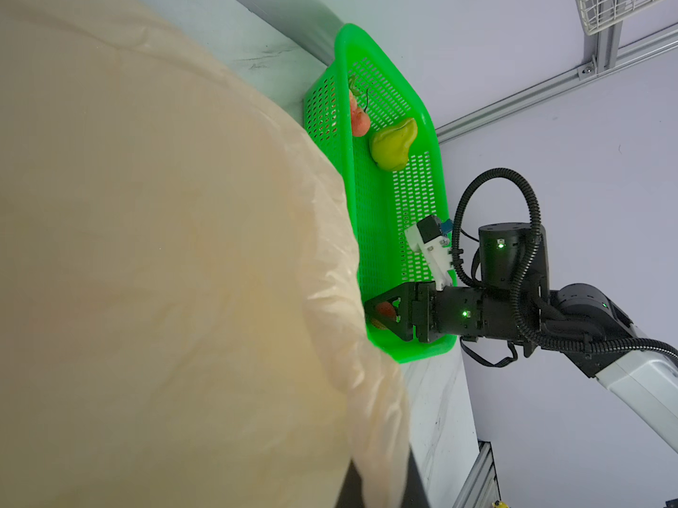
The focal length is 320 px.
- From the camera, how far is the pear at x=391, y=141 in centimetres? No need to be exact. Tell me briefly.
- The pear at x=391, y=141 sits 51 centimetres from the camera.
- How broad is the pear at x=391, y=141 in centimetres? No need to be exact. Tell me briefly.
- The real-world width of the pear at x=391, y=141 is close to 7 centimetres.
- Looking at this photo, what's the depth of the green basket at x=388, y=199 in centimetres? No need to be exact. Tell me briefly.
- The green basket at x=388, y=199 is at a depth of 56 centimetres.
